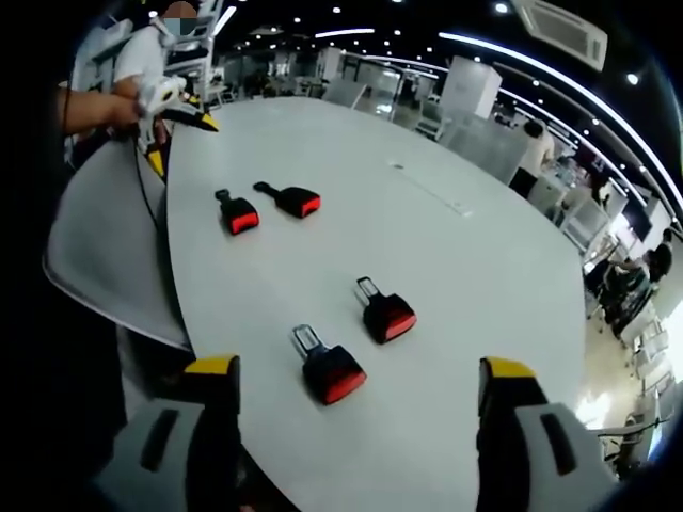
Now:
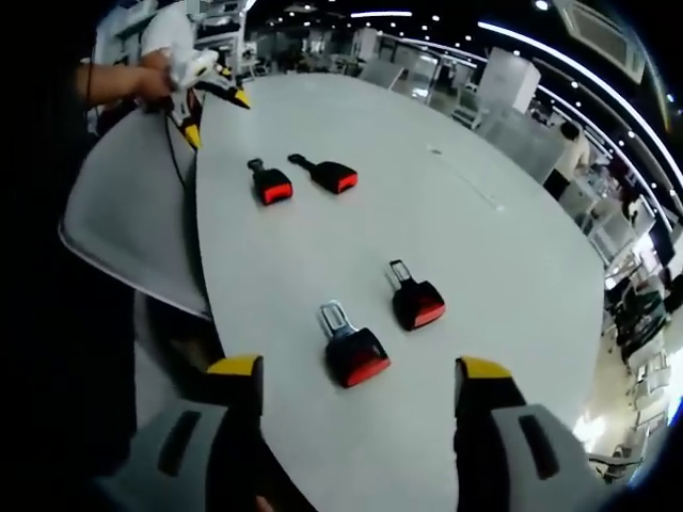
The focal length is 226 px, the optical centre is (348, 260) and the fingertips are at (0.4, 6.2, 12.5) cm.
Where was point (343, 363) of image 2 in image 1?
[321, 380]
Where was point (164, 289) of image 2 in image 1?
[144, 323]
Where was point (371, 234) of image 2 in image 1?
[337, 254]
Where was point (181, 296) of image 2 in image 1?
[161, 329]
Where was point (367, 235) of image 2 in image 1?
[333, 256]
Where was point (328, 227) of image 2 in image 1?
[294, 252]
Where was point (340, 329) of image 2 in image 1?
[314, 348]
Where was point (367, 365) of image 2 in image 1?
[344, 381]
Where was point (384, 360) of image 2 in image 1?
[360, 374]
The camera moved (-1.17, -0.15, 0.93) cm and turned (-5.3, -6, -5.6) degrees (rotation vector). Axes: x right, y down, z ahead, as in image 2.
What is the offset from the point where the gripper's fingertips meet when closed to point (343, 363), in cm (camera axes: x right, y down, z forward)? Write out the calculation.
Match in image 1: (321, 380)
Lens distortion: too large to triangulate
Estimated depth: about 18.5 cm
Right of the camera: about -0.4 cm
Down from the camera: about 9.0 cm
From the fingertips = (right, down, depth) - fingertips = (-0.4, 9.0, 18.5) - (0.4, 6.2, 12.5) = (-0.8, 2.8, 6.0) cm
Between the fingers? no
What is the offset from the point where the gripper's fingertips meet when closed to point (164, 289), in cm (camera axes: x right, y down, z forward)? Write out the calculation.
Match in image 1: (144, 323)
Lens distortion: too large to triangulate
Estimated depth: about 16.7 cm
Right of the camera: about -18.1 cm
Down from the camera: about 2.8 cm
From the fingertips = (right, down, depth) - fingertips = (-18.1, 2.8, 16.7) - (0.4, 6.2, 12.5) = (-18.5, -3.4, 4.2) cm
Between the fingers? no
